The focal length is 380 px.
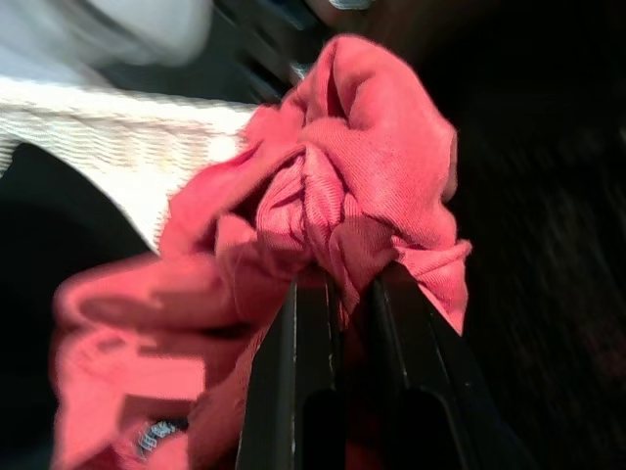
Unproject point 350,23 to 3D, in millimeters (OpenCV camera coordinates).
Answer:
(20, -106, 193)

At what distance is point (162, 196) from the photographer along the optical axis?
265 mm

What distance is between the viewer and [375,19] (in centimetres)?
18.5

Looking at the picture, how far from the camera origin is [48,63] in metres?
0.21

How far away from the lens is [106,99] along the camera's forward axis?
191 mm

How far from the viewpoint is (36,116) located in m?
0.19

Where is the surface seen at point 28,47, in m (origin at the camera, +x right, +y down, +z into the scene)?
(-0.152, -0.100, 0.204)

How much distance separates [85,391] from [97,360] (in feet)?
0.04

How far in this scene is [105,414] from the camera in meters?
0.16

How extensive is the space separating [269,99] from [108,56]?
9.7 centimetres

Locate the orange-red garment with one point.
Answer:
[333,187]

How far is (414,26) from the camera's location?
0.540 feet

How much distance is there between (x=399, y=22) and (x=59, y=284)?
0.749 ft

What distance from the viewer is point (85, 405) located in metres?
0.16
